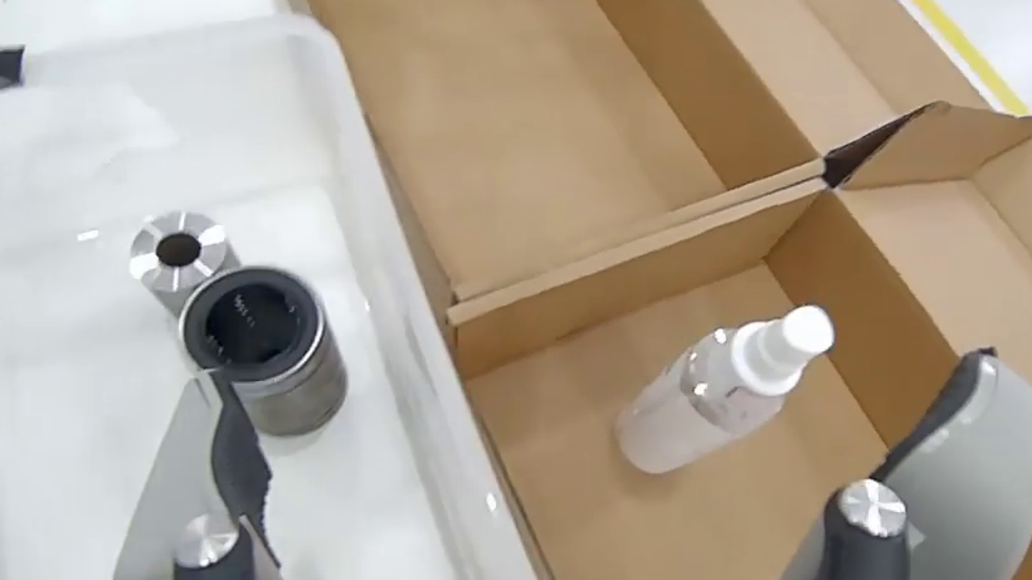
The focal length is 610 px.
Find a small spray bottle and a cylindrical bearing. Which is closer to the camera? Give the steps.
Small spray bottle: pixel (729, 381), depth: about 20.5 cm
Cylindrical bearing: pixel (175, 252), depth: about 25.1 cm
Compare the depths: 20.5 < 25.1
Closer: small spray bottle
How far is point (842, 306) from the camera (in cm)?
32.5
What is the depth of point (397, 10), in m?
0.394
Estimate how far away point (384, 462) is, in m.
0.280
